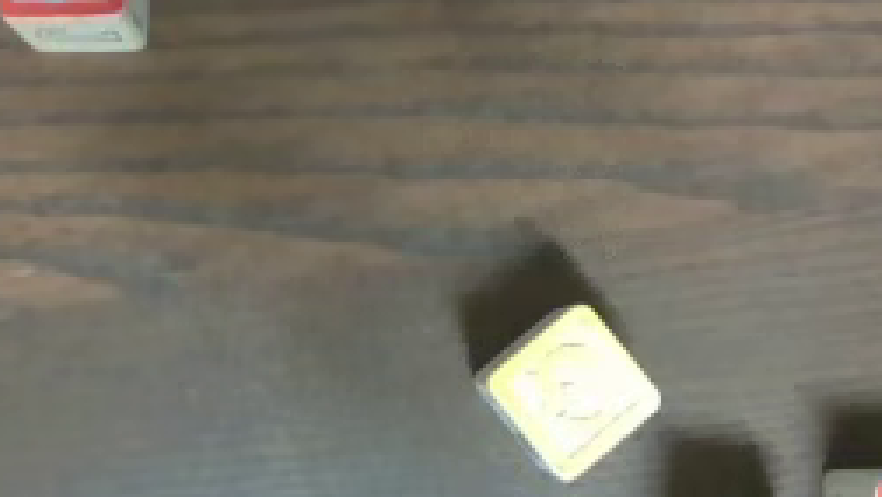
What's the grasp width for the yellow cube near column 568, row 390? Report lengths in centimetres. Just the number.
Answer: 3.2
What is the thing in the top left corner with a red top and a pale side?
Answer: It looks like a small block, partly cut off by the edge of the view.
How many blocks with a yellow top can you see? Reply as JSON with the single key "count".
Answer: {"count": 1}
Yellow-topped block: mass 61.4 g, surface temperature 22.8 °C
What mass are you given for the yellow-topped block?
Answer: 61.4 g
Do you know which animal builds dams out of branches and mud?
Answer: The beaver
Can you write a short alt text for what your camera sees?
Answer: Small blocks with rounded corners are spread out on a dark wood-grain surface.
